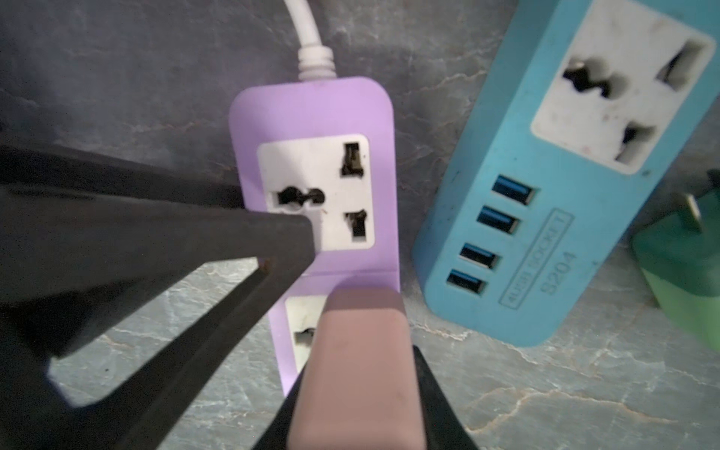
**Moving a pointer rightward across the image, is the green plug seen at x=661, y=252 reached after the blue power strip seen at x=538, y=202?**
Yes

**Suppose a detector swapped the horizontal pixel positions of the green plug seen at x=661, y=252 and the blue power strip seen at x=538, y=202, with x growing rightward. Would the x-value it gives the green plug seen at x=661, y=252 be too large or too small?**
Too small

